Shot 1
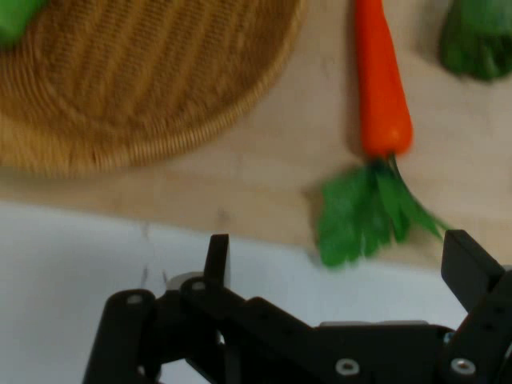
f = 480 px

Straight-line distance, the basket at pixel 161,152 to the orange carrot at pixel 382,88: 18.0 cm.
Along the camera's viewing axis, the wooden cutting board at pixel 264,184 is 39.4 cm out.
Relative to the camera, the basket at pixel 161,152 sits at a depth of 36.1 cm.
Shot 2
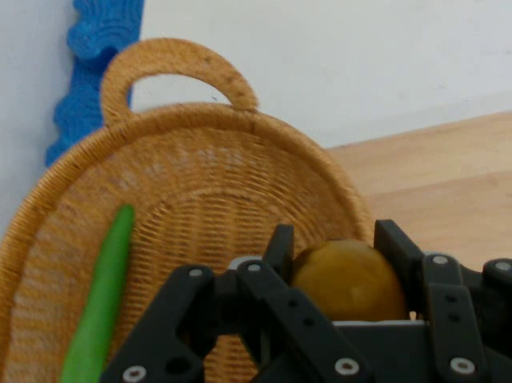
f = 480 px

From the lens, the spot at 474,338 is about 10.2 cm away.
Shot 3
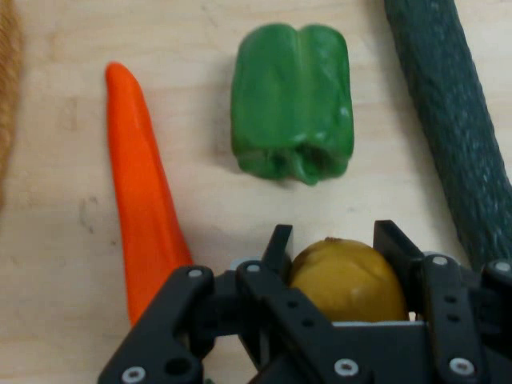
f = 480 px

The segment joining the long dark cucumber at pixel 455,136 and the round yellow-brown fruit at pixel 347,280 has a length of 15.3 cm.
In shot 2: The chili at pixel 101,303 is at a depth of 35.2 cm.
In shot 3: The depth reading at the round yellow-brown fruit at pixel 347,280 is 15.5 cm.
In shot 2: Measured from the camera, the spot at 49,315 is 36.5 cm away.
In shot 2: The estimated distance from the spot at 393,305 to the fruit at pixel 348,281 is 1.6 cm.
